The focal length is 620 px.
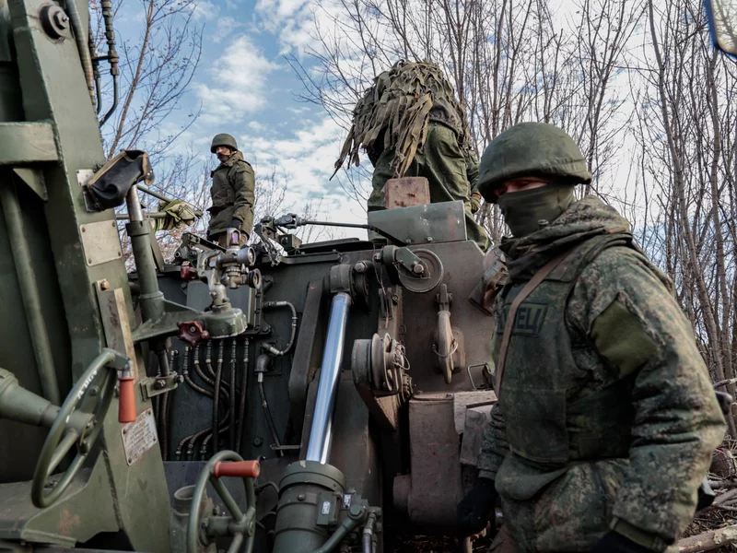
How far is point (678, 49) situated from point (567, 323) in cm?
801

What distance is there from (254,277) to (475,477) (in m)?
1.48

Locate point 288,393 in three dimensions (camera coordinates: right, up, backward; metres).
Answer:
(-0.47, -0.69, -3.71)

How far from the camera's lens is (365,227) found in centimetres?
438

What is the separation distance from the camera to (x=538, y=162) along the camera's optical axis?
214cm

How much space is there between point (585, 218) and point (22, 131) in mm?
1928

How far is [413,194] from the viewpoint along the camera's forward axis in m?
4.58

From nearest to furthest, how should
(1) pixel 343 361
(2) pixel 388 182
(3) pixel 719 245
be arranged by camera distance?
1. (1) pixel 343 361
2. (2) pixel 388 182
3. (3) pixel 719 245

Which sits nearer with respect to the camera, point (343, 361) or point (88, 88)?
point (88, 88)

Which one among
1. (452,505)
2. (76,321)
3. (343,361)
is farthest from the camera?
(343,361)

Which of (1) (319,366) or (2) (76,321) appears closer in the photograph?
(2) (76,321)

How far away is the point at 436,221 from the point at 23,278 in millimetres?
2530

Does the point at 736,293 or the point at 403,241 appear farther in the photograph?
the point at 736,293

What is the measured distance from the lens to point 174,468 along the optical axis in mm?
3678

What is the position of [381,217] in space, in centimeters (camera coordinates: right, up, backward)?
(9, 39, -418)

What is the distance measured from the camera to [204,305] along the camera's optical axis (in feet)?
14.1

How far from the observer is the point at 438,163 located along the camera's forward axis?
5.69 metres

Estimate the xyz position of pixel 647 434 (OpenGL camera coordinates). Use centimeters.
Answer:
(78, -44, -175)

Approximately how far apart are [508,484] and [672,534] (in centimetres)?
60

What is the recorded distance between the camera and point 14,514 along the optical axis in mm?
2078

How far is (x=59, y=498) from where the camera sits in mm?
2164

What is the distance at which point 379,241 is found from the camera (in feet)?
15.4

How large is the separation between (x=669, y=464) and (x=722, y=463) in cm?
391
